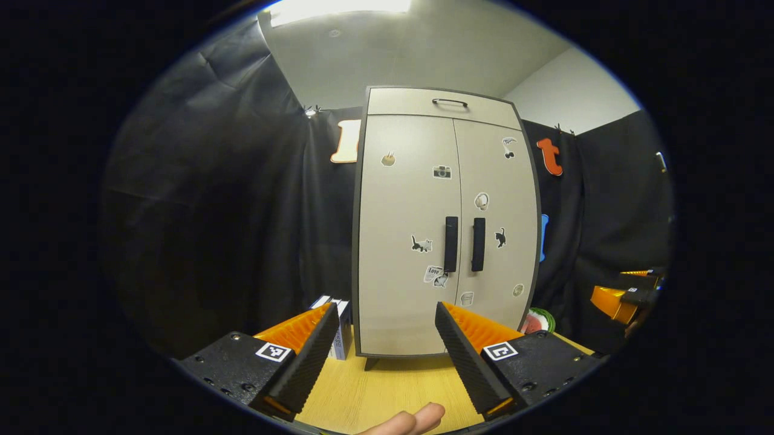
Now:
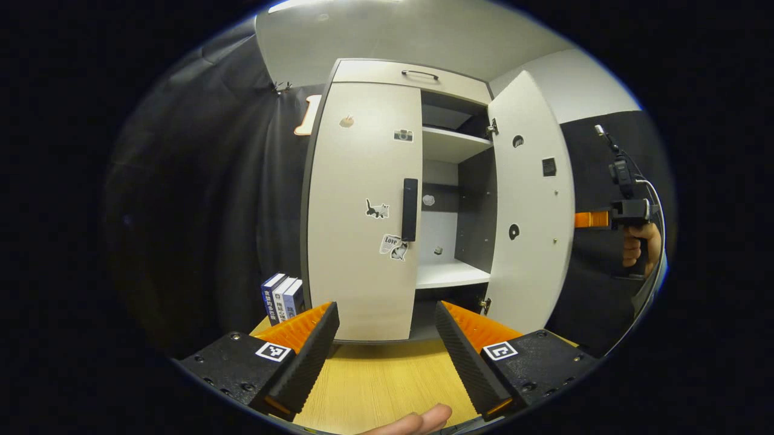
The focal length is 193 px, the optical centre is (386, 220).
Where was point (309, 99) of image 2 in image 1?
[341, 124]
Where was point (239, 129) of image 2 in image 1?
[276, 158]
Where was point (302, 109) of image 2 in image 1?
[335, 134]
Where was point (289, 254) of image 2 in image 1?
[331, 277]
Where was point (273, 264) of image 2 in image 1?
[316, 286]
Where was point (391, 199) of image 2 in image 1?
[434, 235]
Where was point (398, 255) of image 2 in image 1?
[440, 283]
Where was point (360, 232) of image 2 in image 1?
[406, 264]
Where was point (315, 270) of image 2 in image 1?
[364, 296]
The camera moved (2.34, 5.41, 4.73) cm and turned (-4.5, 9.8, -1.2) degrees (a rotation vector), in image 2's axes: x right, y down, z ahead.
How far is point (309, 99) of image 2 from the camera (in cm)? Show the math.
In image 1: (341, 124)
Lens distortion: too large to triangulate
Depth by eye ≈ 78.4 cm
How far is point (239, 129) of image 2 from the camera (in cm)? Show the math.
In image 1: (276, 158)
Lens distortion: too large to triangulate
Depth by eye ≈ 51.8 cm
